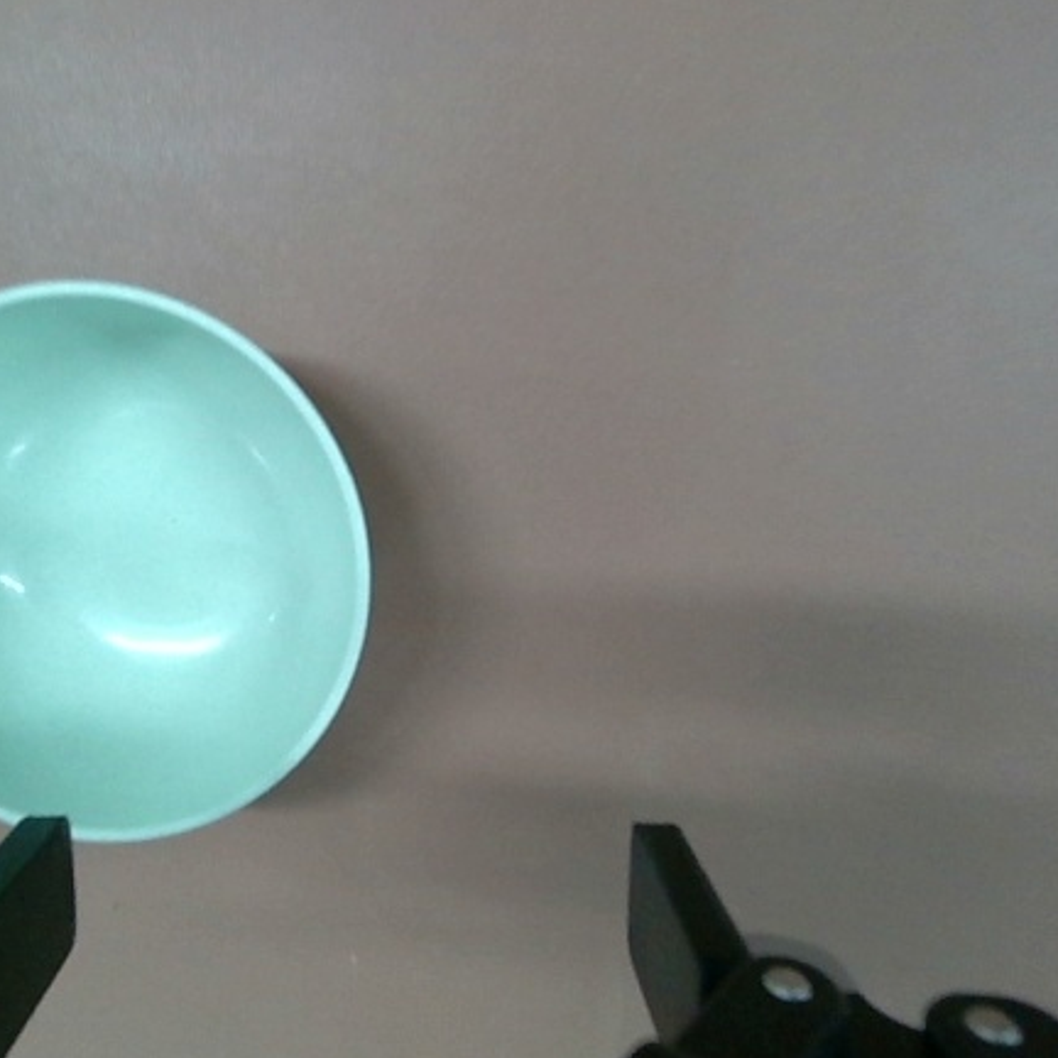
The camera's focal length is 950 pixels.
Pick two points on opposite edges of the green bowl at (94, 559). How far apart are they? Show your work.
Physical size ≈ 13.4 cm
Edge pixels: (90, 285), (90, 841)
Size in the image = 841 − 285 = 556 px
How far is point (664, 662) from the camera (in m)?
0.27
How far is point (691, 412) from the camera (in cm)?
26.2
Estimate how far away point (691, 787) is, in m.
0.27
